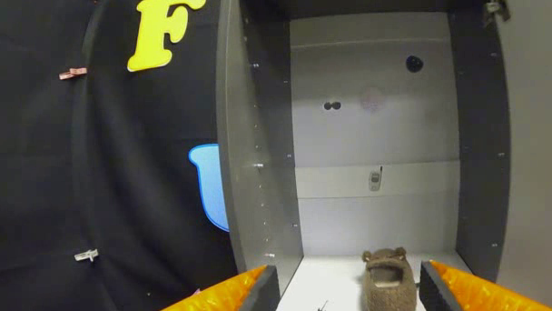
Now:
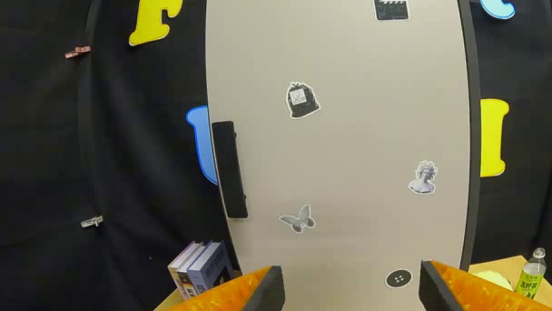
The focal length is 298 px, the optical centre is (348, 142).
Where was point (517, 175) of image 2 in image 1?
hidden
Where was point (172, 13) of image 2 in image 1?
[176, 37]
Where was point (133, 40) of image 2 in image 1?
[132, 65]
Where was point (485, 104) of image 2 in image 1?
hidden
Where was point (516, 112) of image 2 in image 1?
hidden
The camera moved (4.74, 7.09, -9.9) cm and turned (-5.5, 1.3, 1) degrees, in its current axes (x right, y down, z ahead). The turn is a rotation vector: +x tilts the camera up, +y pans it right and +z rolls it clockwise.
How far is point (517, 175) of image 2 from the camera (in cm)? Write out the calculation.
Same point in image 1: hidden, so can't triangulate
Estimated depth ≈ 92.9 cm
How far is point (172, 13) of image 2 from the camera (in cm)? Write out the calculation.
Same point in image 1: (176, 37)
Lens distortion: too large to triangulate
Estimated depth ≈ 82.9 cm
